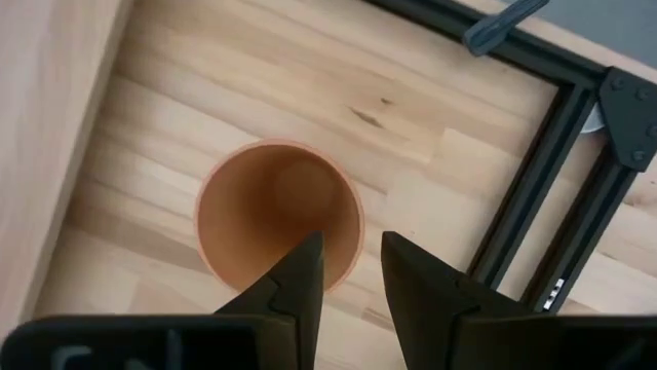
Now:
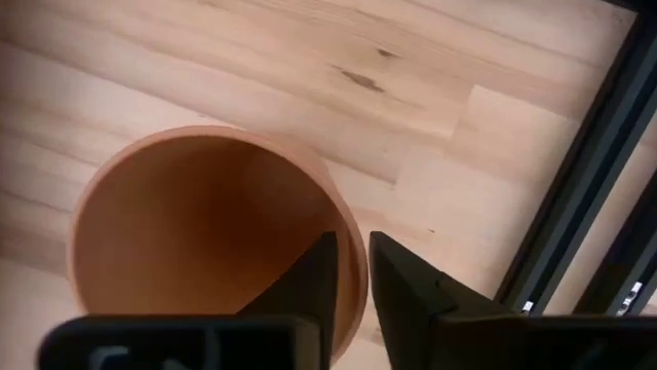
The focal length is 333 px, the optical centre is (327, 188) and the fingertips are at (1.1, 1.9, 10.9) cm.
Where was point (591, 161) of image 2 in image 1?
[525, 186]
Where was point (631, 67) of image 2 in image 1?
[552, 123]
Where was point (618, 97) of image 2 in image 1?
[544, 142]
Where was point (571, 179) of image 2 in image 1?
[512, 199]
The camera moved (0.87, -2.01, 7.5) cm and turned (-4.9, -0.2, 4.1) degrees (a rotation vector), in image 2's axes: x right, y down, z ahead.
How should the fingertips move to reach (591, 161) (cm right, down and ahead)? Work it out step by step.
Same point in image 1: (525, 186)
Lens distortion: small
Without the rotation = (525, 186) rotated by (4.9, 0.2, -4.1) degrees = (526, 143)
Shift in x = 526 − 591 = -65 px
Pixels from centre = 526 − 327 = 199 px
Depth = (focal length × move right − pixels from centre × move ahead) ÷ shift = (333 × 0.87 − 199 × 7.5) ÷ (-65) = (289.71 − 1492.5) ÷ (-65) = -1202.79 ÷ (-65) = 18.5 cm
Right of the camera ≈ 14.9 cm
Down from the camera ≈ -1.5 cm
From the fingertips = (right, down, depth) − fingertips = (14.9, -1.5, 18.5) − (1.1, 1.9, 10.9) = (13.8, -3.4, 7.6) cm
Would closing now pinch that exact spot? no
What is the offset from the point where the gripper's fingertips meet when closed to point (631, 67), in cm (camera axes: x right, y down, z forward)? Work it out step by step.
Same point in image 1: (552, 123)
Lens distortion: small
Without the rotation = (552, 123) rotated by (4.9, 0.2, -4.1) degrees = (552, 76)
Shift in x = 552 − 631 = -79 px
Pixels from centre = 552 − 327 = 225 px
Depth = (focal length × move right − pixels from centre × move ahead) ÷ shift = (333 × 0.87 − 225 × 7.5) ÷ (-79) = (289.71 − 1687.5) ÷ (-79) = -1397.79 ÷ (-79) = 17.7 cm
Right of the camera ≈ 16.4 cm
Down from the camera ≈ -6.5 cm
From the fingertips = (right, down, depth) − fingertips = (16.4, -6.5, 17.7) − (1.1, 1.9, 10.9) = (15.3, -8.4, 6.8) cm
Would closing now pinch that exact spot? no
